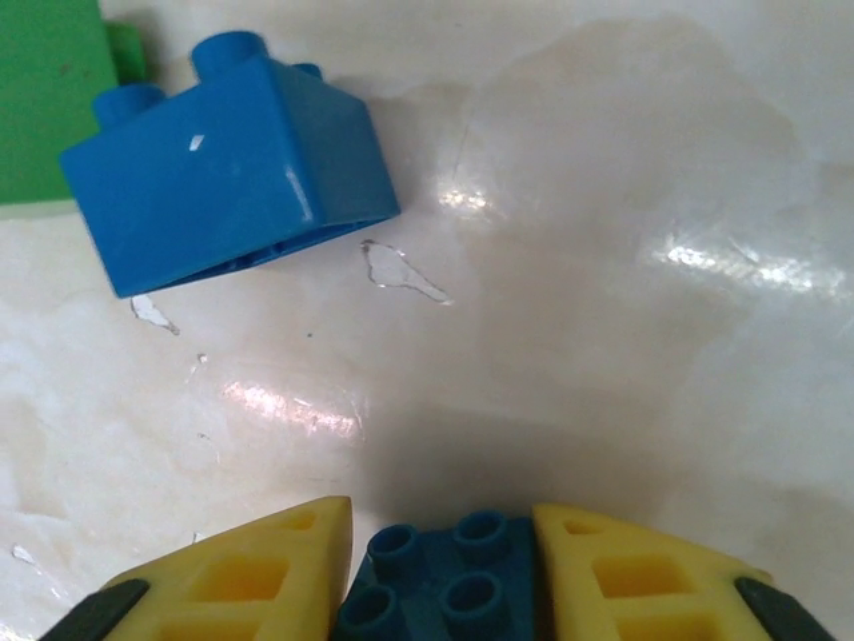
**From the camera's view, the space between the smooth-faced blue plastic block located at [238, 172] and the green plastic brick located at [58, 63] lies on which side of the smooth-faced blue plastic block located at [238, 172], right or left?**
Left.

**With x set to the green plastic brick located at [58, 63]'s center column, would img[:, x:] contain the smooth-faced blue plastic block located at [238, 172]'s center?**
Yes.

